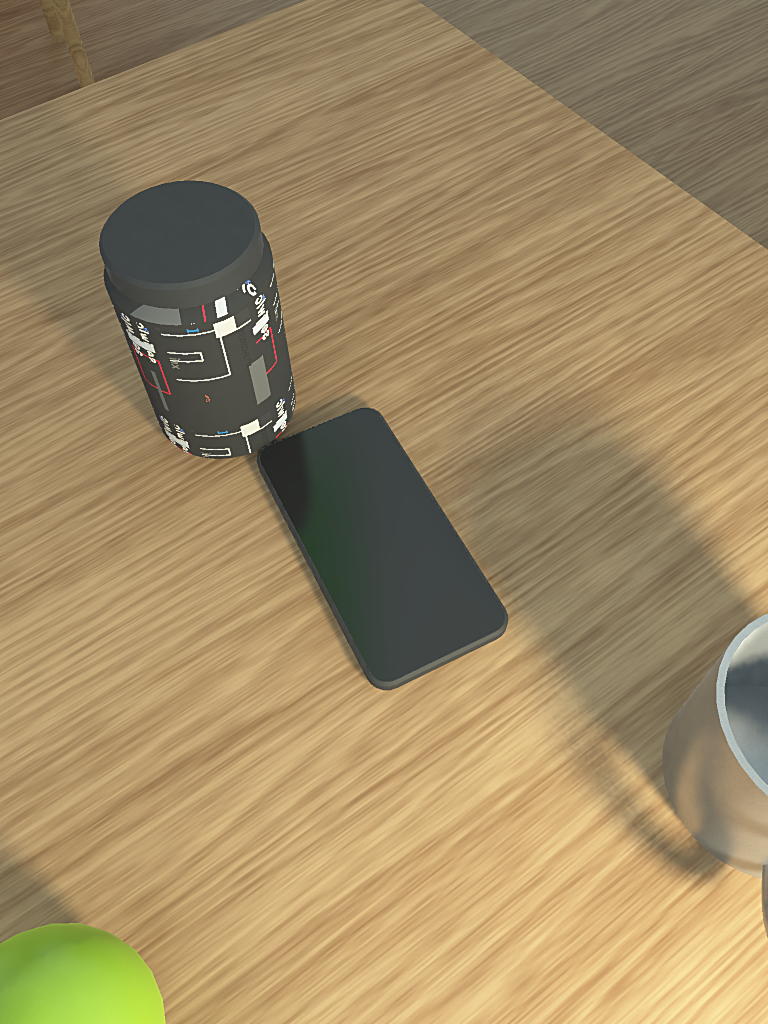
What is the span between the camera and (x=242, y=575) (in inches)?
17.70

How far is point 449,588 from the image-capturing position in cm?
43.3

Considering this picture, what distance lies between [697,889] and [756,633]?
4.41 inches

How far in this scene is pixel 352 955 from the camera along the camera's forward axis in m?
0.355

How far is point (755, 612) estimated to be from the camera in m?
0.432

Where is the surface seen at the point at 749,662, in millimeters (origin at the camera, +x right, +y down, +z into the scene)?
(160, 66, 383)

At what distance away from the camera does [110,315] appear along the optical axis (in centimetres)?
55.0

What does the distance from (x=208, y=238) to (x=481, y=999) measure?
0.340 m

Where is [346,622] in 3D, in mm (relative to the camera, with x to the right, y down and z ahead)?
(-18, 54, 425)

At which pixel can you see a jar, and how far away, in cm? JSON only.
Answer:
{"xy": [201, 315], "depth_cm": 39.4}

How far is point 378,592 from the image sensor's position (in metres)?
0.433

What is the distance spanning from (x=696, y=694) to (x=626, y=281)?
296 mm

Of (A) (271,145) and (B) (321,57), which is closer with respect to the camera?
(A) (271,145)

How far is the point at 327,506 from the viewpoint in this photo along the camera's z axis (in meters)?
0.461

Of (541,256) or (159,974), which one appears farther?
(541,256)

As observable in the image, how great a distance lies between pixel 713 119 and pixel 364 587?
1.652 meters

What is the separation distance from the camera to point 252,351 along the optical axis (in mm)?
426

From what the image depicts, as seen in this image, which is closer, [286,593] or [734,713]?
[734,713]
